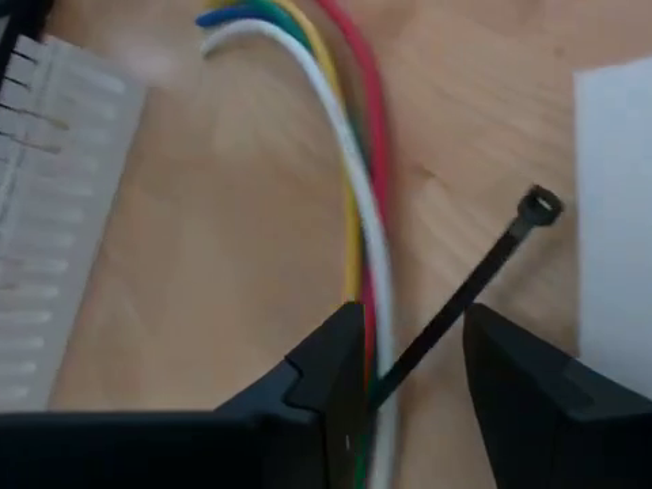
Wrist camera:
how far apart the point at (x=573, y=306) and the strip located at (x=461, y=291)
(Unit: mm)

26 mm

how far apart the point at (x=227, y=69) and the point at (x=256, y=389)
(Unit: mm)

182 mm

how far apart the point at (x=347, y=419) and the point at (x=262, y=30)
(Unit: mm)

167 mm

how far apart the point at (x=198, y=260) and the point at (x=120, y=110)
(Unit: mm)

103 mm

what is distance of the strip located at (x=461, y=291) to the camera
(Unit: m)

0.104 m

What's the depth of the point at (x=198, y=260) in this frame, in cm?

20.0 cm

